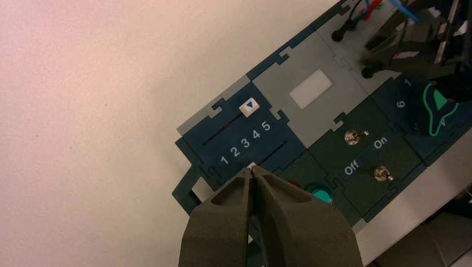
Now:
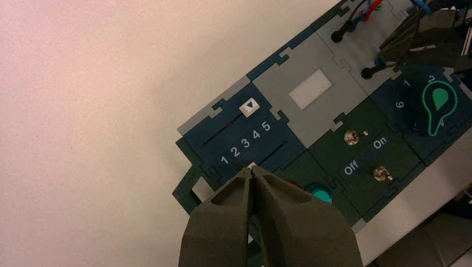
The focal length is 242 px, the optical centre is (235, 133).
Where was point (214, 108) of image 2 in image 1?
[213, 107]
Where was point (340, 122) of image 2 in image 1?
[341, 122]
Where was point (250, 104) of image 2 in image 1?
[250, 104]
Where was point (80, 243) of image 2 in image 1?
[80, 243]
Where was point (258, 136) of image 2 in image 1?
[258, 135]
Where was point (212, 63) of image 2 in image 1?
[212, 62]
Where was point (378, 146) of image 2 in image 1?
[379, 146]
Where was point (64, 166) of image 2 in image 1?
[64, 165]
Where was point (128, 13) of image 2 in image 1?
[127, 12]
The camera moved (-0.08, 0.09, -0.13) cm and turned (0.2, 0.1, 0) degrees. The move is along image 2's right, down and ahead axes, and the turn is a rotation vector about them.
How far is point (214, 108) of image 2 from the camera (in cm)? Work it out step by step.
Match in image 1: (213, 107)
Lens distortion: small
Corrected for the turn = (213, 107) rotated by (-0.2, -0.1, 0) degrees = (213, 108)
Disparity in x = 213 - 214 = -1 px, too small to triangulate
Estimated depth: about 27.0 cm
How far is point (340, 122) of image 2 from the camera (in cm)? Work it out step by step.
Match in image 1: (341, 122)
Lens distortion: small
Corrected for the turn = (341, 122) rotated by (-0.2, -0.1, 0) degrees = (340, 123)
Disparity in y = 123 - 122 = 1 px, too small to triangulate
Estimated depth: about 27.9 cm
